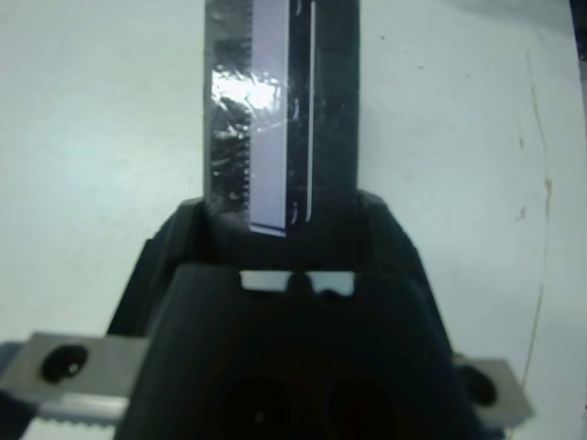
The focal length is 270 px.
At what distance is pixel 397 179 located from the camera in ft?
0.535

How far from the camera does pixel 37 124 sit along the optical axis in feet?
0.450

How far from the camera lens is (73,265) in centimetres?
13.2

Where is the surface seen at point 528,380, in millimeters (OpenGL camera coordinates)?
(154, -99, -161)

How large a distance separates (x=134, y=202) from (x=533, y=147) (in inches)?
10.17

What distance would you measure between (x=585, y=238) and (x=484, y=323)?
0.356 ft

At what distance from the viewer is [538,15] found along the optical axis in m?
0.205

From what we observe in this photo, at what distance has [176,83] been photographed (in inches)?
5.88

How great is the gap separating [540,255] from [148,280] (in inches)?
9.07

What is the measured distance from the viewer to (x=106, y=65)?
0.146 m

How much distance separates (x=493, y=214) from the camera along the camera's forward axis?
6.74 inches

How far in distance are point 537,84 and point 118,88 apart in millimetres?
283

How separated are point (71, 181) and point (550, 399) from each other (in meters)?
0.310

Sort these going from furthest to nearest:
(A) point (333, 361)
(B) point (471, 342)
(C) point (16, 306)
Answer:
(B) point (471, 342)
(C) point (16, 306)
(A) point (333, 361)

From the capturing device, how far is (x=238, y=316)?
4.9cm

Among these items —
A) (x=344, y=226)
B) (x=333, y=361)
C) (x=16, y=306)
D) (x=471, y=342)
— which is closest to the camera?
(x=333, y=361)

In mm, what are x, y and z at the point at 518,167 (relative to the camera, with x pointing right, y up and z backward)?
(161, 37, -180)

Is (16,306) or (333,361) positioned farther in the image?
(16,306)

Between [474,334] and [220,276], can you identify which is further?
[474,334]

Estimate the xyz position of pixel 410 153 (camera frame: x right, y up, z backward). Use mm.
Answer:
(80, 42, -166)

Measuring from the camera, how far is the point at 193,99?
150 millimetres

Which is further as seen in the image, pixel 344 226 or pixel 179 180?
pixel 179 180

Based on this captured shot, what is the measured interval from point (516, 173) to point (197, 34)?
0.221 m
